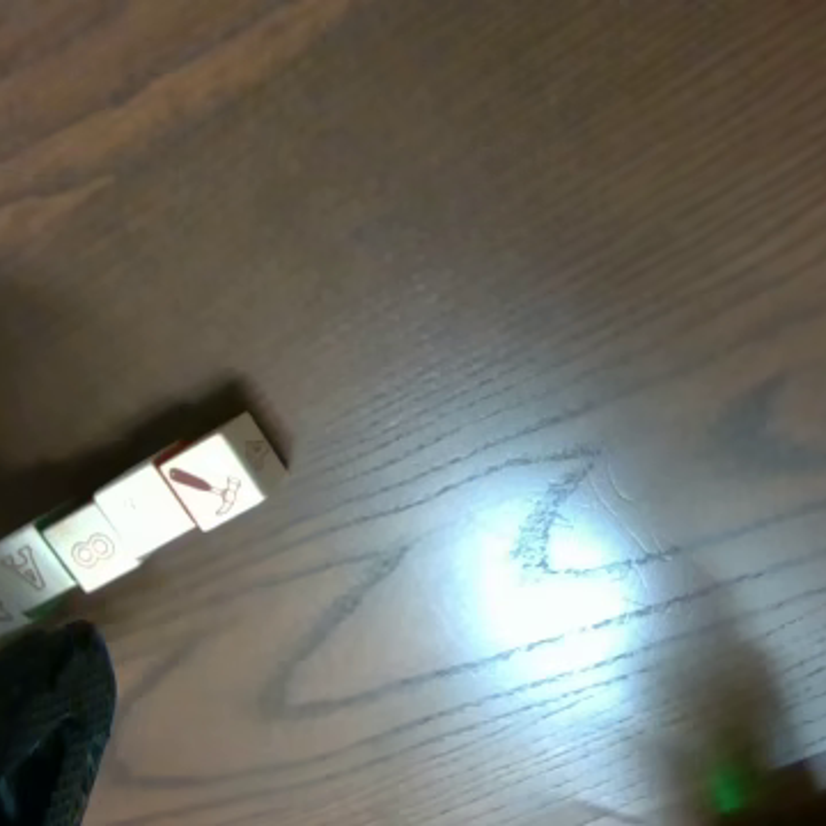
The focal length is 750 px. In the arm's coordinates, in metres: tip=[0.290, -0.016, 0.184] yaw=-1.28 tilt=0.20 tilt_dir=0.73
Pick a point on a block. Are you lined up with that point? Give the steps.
Block: pixel (83, 538)
Where the gripper would land: (514, 377)
Error right in the picture ≈ -0.165 m
Error up in the picture ≈ -0.060 m
Picture right, in the arm's axes = (cos(yaw), sin(yaw)) = (cos(-1.28), sin(-1.28)) = (0.287, -0.958)
Picture up, in the arm's axes = (-sin(yaw), cos(yaw)) = (0.958, 0.287)
Move = error right × picture right + error up × picture up = -0.165 × (0.287, -0.958) + (-0.060) × (0.958, 0.287) = (-0.105, 0.141) m
New position = tip + move = (0.290, -0.016) + (-0.105, 0.141) = (0.185, 0.125) m
Distance to move = √((-0.105)² + 0.141²) = 0.176 m
Lined up (within 0.02 m)? 0.176 ≥ 0.02, so no
